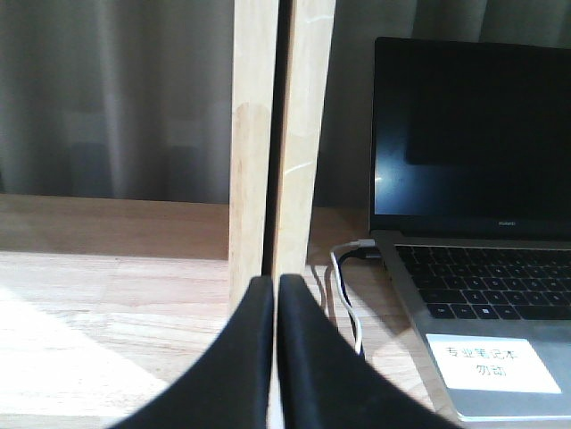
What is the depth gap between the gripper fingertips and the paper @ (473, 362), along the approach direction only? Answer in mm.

151 mm

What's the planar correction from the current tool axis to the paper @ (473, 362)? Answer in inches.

right 5.7 in / down 6.2 in

